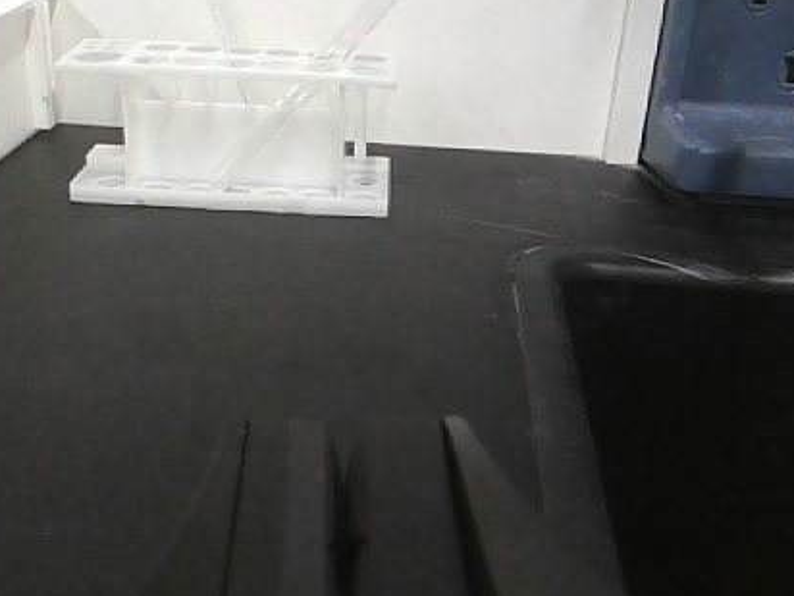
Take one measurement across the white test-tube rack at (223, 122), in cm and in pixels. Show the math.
True span: about 10.7 cm
Endpoints: (219, 209), (227, 49)
Span in the image = sqrt((227 - 219)^2 + (209 - 49)^2) = 160 px
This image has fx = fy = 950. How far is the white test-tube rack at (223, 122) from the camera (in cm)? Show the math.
Distance = focal length * true span / span in the image = 950 * 10.7 / 160 = 63.5 cm
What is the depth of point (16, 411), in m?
0.43
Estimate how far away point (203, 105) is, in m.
0.64
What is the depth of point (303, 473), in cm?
10.2
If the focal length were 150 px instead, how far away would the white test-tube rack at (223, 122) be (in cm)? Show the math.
Distance = focal length * true span / span in the image = 150 * 10.7 / 160 = 10.0 cm
